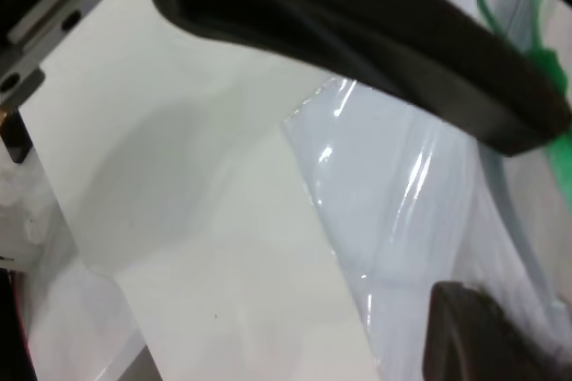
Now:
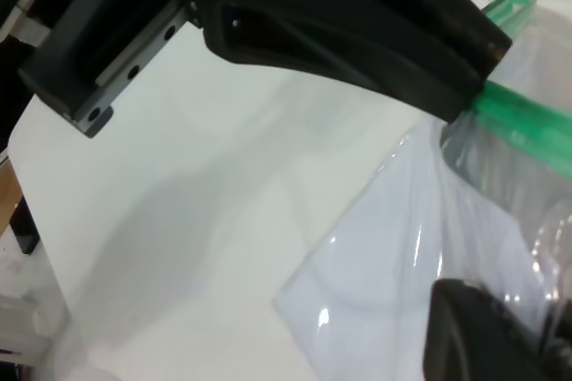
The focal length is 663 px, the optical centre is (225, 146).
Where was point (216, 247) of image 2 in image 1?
[217, 155]
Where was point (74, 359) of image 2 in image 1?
[67, 266]
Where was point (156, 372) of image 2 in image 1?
[154, 277]
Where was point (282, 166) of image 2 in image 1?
[290, 72]
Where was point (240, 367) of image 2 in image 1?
[240, 273]
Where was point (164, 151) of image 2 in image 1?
[163, 55]
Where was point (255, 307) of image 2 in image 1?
[257, 214]
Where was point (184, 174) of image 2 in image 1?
[184, 79]
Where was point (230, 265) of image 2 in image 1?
[232, 172]
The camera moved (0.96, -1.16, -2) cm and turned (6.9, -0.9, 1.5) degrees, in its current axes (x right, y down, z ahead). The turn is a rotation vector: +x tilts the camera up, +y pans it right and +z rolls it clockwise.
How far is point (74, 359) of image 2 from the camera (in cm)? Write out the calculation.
In image 1: (67, 266)
Lens distortion: small
Without the rotation = (67, 266) rotated by (-6.9, 0.9, -1.5) degrees = (78, 354)
Parallax in y = 354 - 359 = -5 px, too small to triangulate
Depth ~ 107.5 cm
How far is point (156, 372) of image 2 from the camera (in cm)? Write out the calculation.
In image 1: (154, 277)
Lens distortion: small
Without the rotation = (154, 277) rotated by (-6.9, 0.9, -1.5) degrees = (167, 364)
Parallax in x = 167 - 156 = 11 px
Pixels from centre = 167 - 225 = -58 px
Depth = (focal length * move right - pixels from centre * move ahead) / parallax = (663 * 0.96 - (-58) * (-2)) / 11 = (636.48 - 116) / 11 = 520.48 / 11 = 47.3 cm
